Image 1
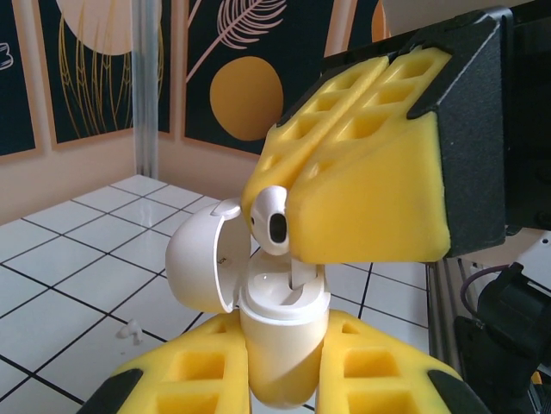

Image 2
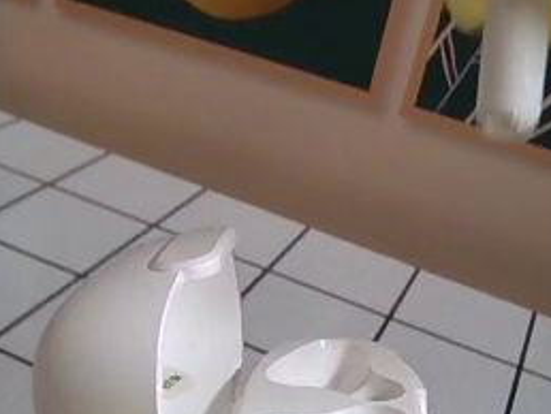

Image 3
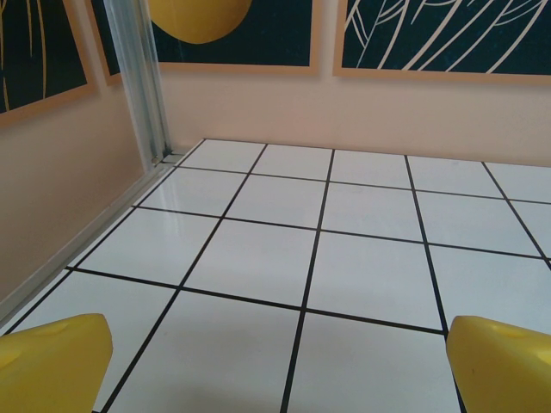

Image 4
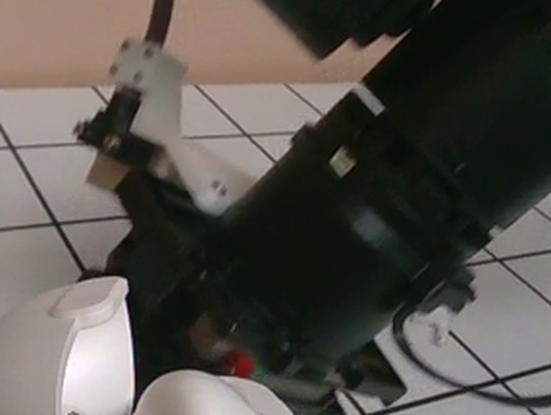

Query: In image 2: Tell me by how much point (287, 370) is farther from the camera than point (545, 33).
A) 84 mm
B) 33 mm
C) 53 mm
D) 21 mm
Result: D)
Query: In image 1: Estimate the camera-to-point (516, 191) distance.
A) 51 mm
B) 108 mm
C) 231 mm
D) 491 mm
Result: B)
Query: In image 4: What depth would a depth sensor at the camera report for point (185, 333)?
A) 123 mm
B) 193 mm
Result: B)
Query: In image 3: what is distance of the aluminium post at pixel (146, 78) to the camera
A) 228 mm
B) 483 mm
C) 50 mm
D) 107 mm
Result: B)
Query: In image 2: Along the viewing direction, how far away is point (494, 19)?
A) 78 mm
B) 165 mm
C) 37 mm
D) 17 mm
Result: A)
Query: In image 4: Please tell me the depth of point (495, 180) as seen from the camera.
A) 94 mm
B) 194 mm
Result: B)
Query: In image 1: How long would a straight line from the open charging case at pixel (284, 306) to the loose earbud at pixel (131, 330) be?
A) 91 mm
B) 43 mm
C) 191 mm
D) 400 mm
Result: D)
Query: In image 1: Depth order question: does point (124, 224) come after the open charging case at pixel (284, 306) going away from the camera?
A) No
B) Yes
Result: B)
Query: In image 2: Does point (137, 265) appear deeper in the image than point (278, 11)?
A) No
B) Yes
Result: A)
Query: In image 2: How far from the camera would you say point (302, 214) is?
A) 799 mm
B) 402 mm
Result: A)
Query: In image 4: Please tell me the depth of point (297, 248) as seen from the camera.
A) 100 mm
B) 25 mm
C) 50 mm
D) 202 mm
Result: D)
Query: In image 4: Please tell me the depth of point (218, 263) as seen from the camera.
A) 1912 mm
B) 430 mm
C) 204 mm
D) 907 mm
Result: C)
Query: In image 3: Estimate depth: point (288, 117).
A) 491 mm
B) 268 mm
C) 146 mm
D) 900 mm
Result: A)
